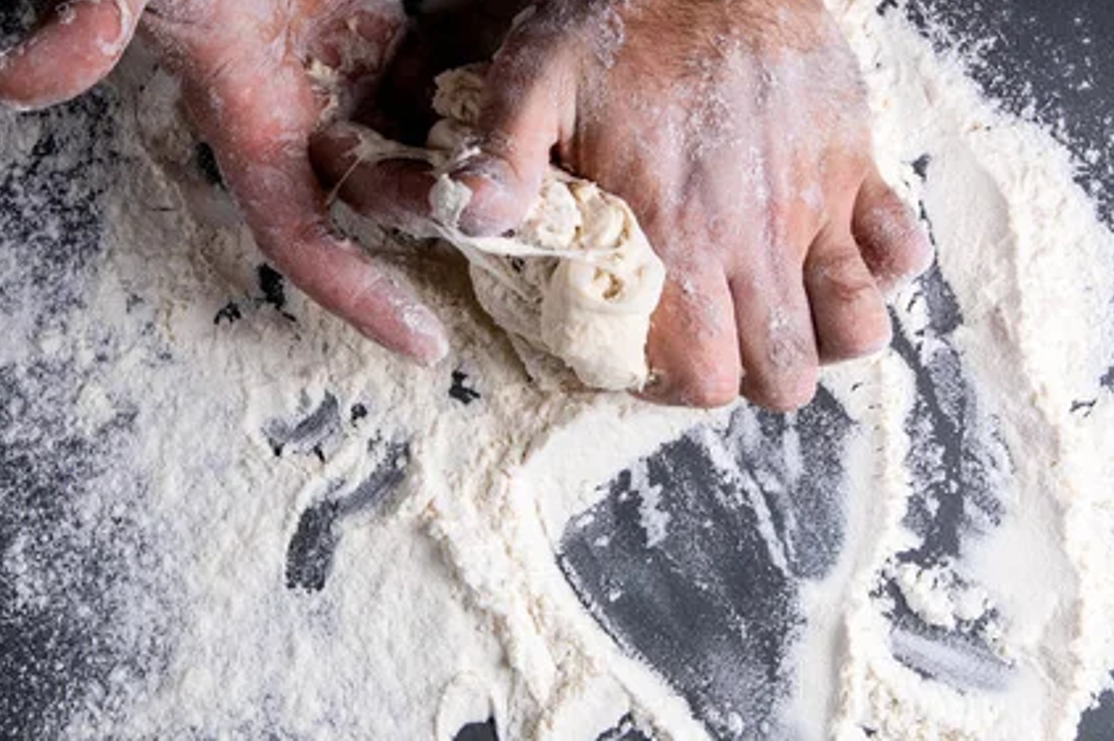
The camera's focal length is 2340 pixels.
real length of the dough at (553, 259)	100 mm.
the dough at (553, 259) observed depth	664 mm.
